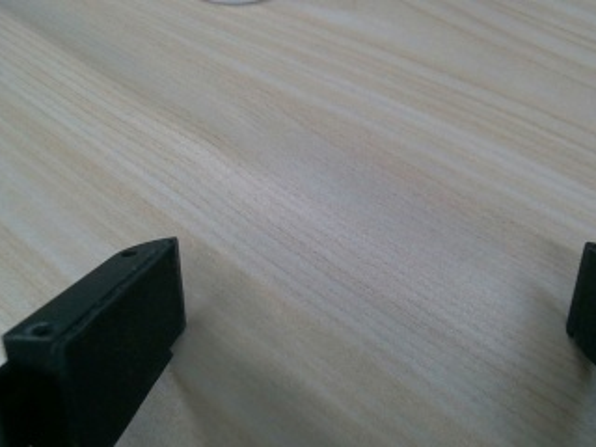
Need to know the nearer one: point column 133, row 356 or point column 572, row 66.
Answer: point column 133, row 356
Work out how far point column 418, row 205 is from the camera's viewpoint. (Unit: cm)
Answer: 11.0
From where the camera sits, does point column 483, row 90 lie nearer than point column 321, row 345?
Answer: no
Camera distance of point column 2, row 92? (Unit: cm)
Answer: 14.0
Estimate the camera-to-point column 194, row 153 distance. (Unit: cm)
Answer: 12.3
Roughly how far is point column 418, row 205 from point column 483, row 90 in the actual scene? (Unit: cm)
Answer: 5.1
